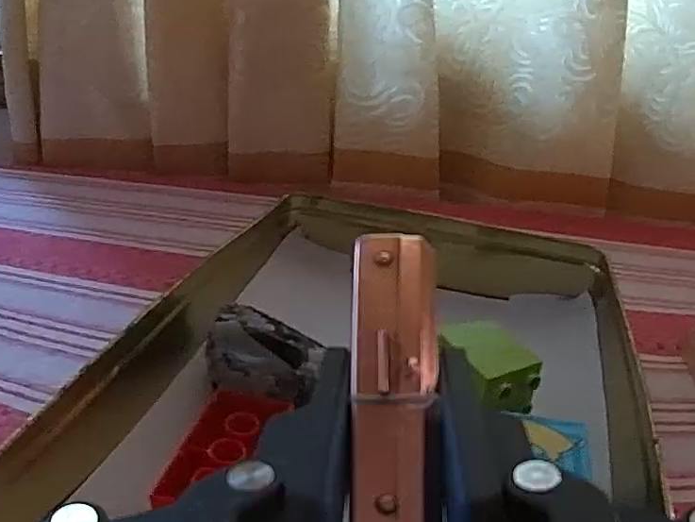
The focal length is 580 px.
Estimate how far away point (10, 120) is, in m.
0.471
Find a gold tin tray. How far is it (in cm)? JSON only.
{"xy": [618, 335], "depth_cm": 25.0}
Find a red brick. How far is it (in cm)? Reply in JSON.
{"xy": [213, 448], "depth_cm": 18.1}
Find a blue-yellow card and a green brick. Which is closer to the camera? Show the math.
Blue-yellow card: at (557, 439), depth ≈ 19.1 cm
Green brick: at (496, 373), depth ≈ 22.9 cm
Depths: 19.1 < 22.9
Closer to the camera: blue-yellow card
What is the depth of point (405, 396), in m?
0.101
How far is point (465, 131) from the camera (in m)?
0.509
